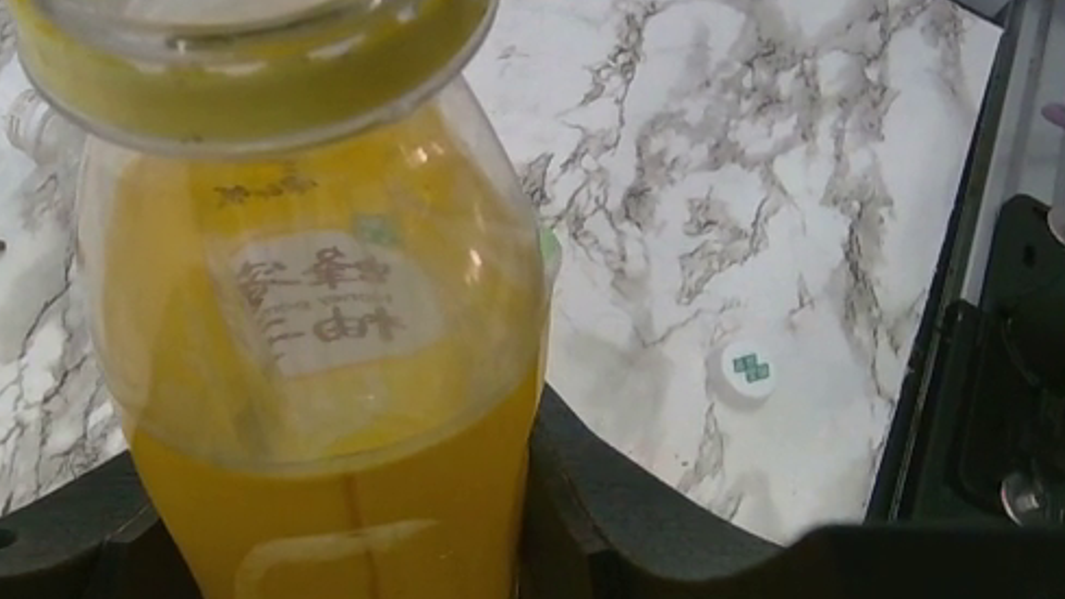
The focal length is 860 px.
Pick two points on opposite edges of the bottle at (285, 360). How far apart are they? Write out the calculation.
True size ≈ 4.3 cm
Edge pixels: (110, 389), (542, 319)
Apparent size = sqrt((542 - 110)^2 + (389 - 319)^2) = 438 px
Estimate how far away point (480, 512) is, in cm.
9.1
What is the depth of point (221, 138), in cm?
6.1
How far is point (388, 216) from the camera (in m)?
0.073
